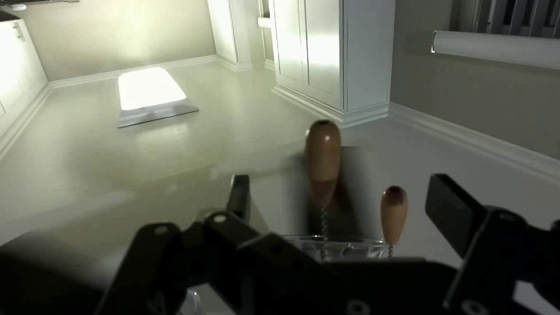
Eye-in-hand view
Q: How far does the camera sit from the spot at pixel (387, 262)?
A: Approx. 98mm
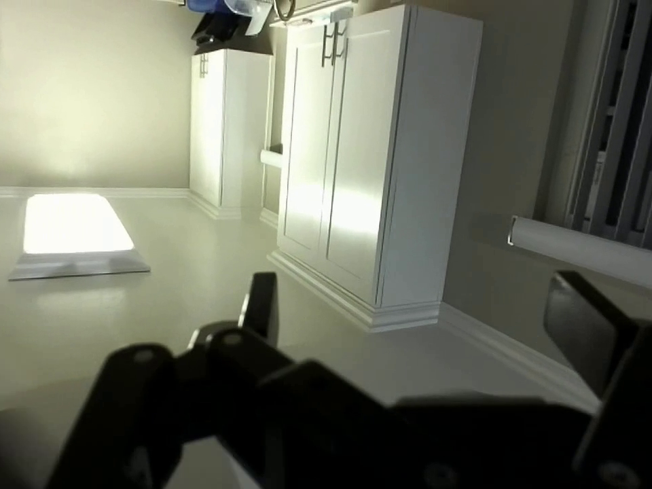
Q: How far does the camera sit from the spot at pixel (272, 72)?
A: Approx. 3416mm
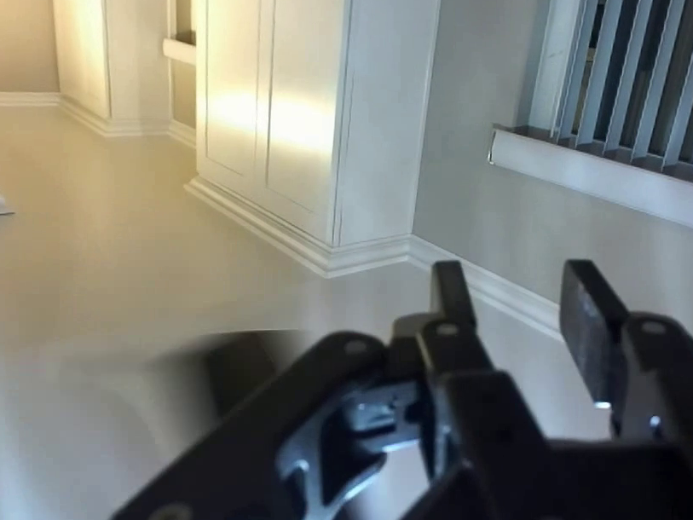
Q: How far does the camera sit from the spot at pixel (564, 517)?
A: Approx. 71mm
